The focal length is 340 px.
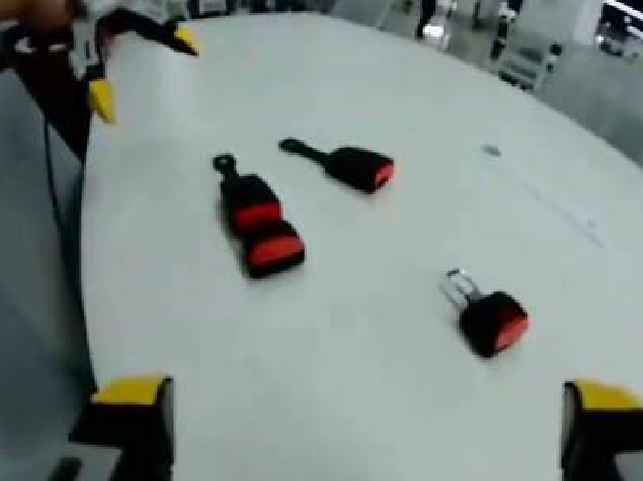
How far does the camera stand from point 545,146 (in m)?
0.58

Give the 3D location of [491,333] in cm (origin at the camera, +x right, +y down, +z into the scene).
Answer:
(12.9, 7.2, 23.1)

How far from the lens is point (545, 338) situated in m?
0.25

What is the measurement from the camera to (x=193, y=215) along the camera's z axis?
1.096ft

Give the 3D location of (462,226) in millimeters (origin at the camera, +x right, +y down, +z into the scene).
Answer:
(157, -15, 357)

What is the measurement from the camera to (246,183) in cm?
33.1

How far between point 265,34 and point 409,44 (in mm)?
560

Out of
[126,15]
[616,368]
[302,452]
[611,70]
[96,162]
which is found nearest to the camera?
[302,452]

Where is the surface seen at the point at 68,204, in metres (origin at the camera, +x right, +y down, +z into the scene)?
(-0.320, -0.043, 0.341)

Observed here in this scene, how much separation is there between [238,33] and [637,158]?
1396 millimetres

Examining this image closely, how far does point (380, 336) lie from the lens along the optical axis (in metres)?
0.25

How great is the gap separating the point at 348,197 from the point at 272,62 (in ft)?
1.88

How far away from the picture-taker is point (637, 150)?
644 mm

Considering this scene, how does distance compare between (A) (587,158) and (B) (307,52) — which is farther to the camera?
(B) (307,52)

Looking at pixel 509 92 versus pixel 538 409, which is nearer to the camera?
pixel 538 409

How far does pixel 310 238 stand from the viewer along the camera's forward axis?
12.81 inches

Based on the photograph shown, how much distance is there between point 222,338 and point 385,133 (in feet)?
1.30

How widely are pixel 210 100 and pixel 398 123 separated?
0.33m

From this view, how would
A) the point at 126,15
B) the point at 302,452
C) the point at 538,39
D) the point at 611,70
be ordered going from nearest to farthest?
1. the point at 302,452
2. the point at 126,15
3. the point at 611,70
4. the point at 538,39

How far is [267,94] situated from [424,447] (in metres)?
0.60

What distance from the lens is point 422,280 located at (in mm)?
297

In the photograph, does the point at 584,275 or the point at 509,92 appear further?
the point at 509,92

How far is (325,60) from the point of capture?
0.81m
